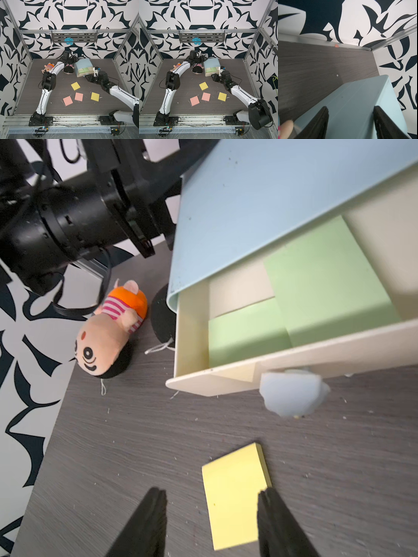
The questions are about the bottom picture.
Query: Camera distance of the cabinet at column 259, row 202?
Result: 14.8 cm
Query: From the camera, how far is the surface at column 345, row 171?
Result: 11.7 cm
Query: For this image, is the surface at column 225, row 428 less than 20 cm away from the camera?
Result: no
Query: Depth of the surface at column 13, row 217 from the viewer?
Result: 21.1 cm
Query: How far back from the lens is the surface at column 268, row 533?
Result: 7.0 cm
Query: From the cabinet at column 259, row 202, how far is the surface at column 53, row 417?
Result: 78.4 cm
